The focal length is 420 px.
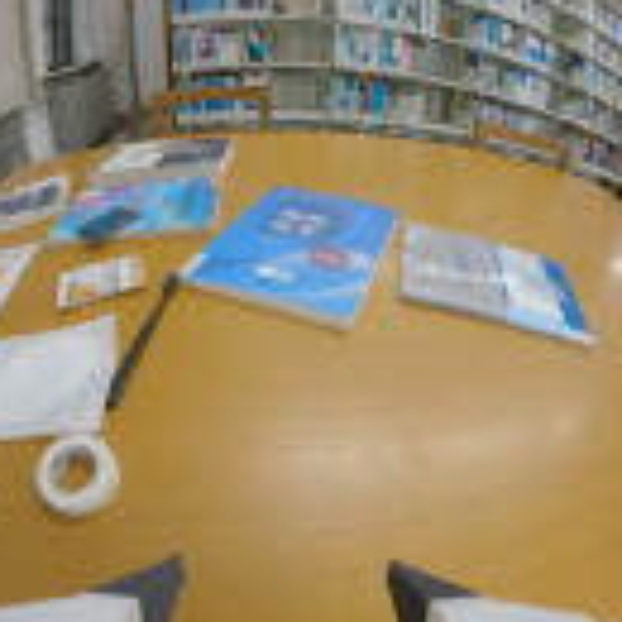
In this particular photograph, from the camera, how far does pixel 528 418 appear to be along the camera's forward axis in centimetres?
34.5

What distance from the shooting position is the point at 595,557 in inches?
9.21

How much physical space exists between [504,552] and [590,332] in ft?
1.105

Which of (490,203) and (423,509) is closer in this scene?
(423,509)

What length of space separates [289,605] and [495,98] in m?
2.961

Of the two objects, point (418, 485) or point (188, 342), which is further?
point (188, 342)

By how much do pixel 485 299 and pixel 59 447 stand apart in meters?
0.469

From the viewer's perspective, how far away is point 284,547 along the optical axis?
24.4 cm

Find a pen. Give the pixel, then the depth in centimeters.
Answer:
(141, 342), 37.7 centimeters

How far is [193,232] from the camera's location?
546mm

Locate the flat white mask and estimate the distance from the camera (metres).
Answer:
(35, 380), 0.331 metres

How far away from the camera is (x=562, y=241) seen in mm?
667

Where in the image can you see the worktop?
[366, 456]

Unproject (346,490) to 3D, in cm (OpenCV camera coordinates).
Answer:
(2.8, 12.8, 28.1)

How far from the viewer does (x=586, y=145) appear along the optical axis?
242.4 cm

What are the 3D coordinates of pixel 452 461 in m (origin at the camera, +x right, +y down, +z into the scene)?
(0.115, 0.117, 0.306)

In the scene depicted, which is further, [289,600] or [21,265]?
[21,265]

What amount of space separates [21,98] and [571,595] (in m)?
2.680

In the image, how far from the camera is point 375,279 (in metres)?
0.492

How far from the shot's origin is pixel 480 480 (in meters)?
0.293
